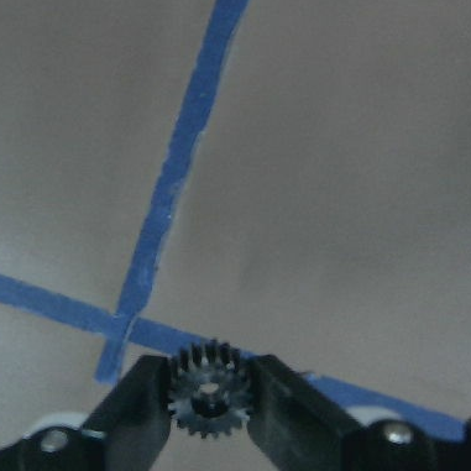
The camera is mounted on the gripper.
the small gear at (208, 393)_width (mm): 20
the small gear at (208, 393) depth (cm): 14
